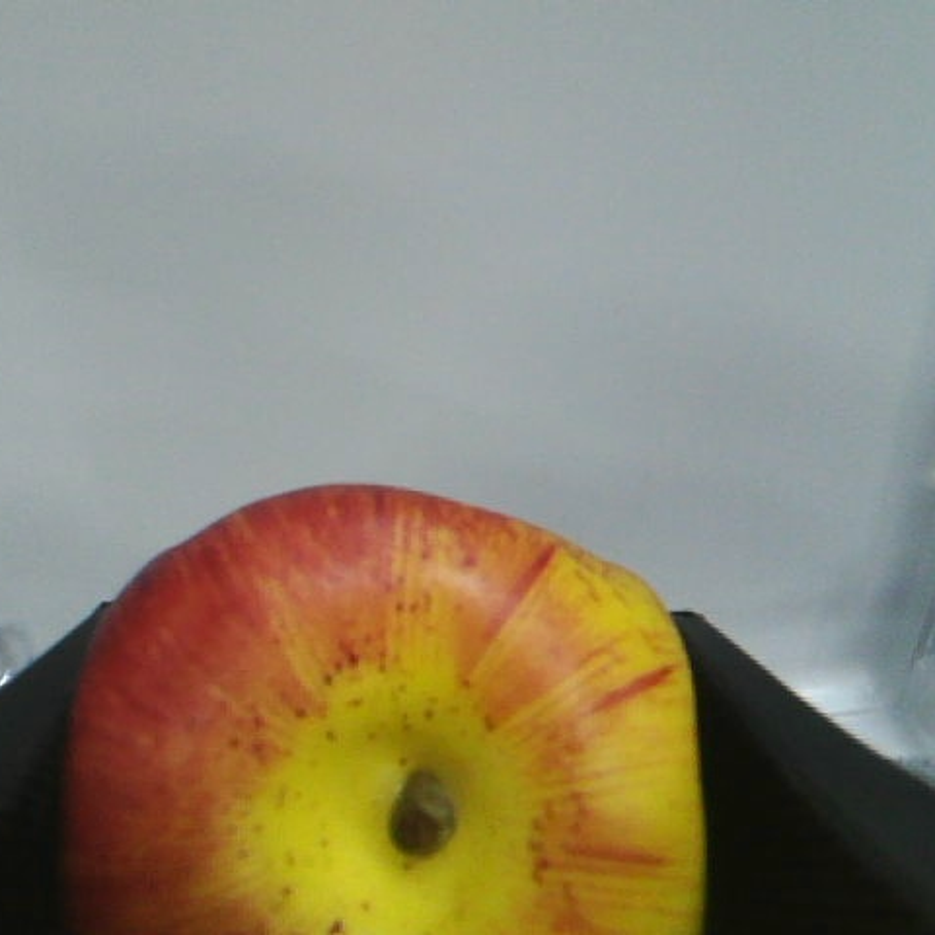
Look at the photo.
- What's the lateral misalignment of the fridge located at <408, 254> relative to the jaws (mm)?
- right 3 mm
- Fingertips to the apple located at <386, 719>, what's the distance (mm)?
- approx. 36 mm
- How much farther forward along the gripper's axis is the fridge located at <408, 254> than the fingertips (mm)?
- approx. 112 mm
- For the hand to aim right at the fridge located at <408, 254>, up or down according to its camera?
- up
